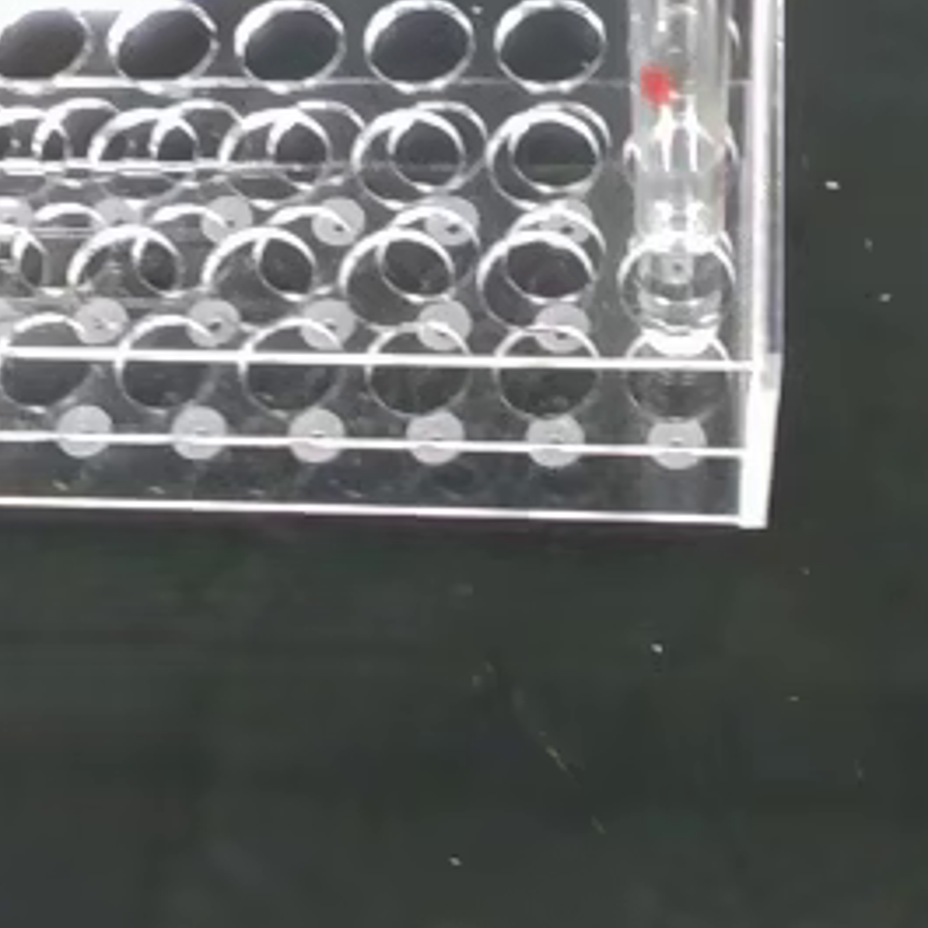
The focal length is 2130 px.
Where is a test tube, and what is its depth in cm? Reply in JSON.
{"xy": [674, 61], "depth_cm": 34.1}
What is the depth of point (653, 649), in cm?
40.4
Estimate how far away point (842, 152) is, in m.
0.451
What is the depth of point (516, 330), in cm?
41.1
